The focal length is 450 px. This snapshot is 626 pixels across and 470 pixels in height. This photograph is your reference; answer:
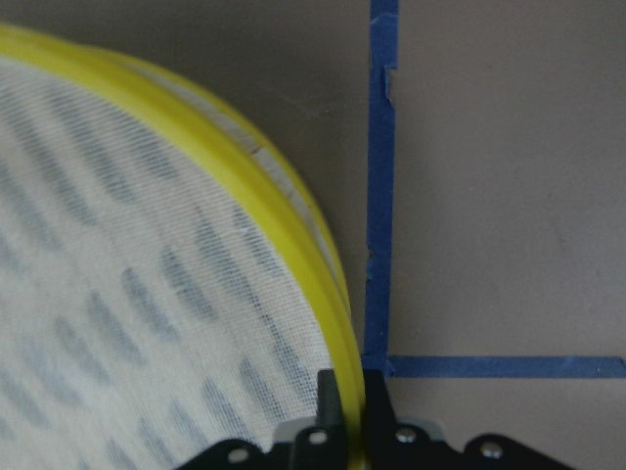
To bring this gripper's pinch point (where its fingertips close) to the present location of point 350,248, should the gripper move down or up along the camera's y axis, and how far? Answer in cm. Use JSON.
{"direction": "up", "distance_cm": 5.2}

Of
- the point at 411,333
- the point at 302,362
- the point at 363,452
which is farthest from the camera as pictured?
the point at 411,333

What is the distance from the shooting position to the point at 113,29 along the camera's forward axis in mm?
163

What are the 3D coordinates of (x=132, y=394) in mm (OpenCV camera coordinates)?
(-72, 62, 178)

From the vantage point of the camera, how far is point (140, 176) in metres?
0.155

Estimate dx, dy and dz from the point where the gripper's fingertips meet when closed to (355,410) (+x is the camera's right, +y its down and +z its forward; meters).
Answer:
(0.000, -0.007, -0.030)

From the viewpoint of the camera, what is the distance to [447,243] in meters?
0.178

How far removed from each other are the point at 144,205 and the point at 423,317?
116mm

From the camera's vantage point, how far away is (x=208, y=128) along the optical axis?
0.117 meters

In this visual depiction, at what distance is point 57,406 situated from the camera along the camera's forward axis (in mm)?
182

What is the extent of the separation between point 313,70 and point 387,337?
109 mm

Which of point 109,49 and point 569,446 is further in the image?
point 569,446

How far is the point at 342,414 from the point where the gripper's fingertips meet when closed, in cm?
3.1

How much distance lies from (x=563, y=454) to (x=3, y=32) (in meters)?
0.254

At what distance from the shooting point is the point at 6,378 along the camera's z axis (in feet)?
0.587

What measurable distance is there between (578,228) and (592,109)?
45 mm

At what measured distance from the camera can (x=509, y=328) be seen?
0.609 feet

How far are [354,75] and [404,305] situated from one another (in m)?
0.091

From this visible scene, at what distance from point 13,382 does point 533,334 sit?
210 millimetres

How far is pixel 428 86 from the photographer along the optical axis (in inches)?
6.49

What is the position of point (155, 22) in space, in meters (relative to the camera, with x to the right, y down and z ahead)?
(-0.057, -0.076, 0.162)

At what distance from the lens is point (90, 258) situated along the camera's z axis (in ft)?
0.549

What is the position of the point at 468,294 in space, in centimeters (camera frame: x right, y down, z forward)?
(6.1, 2.4, 18.3)

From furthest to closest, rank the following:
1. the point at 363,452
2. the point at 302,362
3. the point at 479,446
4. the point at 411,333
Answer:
the point at 411,333 > the point at 302,362 > the point at 363,452 > the point at 479,446

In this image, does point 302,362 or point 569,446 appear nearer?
point 302,362

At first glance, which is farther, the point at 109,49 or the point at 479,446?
the point at 109,49

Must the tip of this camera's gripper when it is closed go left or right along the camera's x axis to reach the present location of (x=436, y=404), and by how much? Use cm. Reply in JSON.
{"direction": "right", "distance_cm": 4.0}
